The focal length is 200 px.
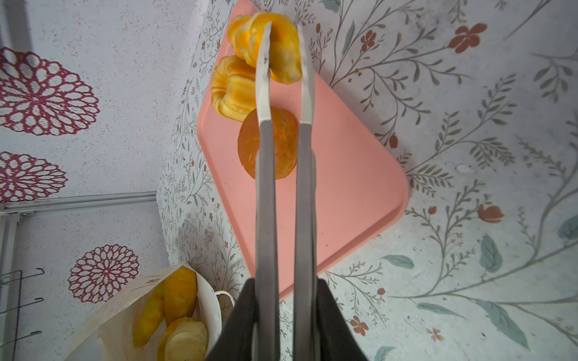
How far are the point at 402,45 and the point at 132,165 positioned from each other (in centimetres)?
83.9

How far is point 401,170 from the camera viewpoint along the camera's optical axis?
0.161m

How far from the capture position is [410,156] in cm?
17.0

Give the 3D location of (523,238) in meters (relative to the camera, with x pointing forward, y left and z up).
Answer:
(0.127, -0.149, -0.037)

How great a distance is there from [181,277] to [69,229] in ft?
1.789

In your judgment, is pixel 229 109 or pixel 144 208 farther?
pixel 144 208

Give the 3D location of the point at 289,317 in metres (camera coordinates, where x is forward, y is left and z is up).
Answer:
(0.069, -0.001, -0.046)

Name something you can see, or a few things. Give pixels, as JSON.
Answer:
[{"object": "ring roll", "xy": [232, 87]}]

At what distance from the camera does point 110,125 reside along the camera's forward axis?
571mm

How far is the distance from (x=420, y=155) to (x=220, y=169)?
340mm

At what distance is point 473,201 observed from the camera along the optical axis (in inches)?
5.63

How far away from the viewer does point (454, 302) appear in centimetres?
15.3

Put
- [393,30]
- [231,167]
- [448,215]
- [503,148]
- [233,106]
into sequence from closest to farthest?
[503,148]
[448,215]
[393,30]
[233,106]
[231,167]

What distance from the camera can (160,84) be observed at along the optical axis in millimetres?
550

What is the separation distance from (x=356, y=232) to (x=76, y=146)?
0.772 m

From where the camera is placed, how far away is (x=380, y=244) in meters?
0.190

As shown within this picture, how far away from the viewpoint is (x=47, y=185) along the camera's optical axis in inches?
24.24

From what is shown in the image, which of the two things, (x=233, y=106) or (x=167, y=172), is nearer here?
(x=233, y=106)
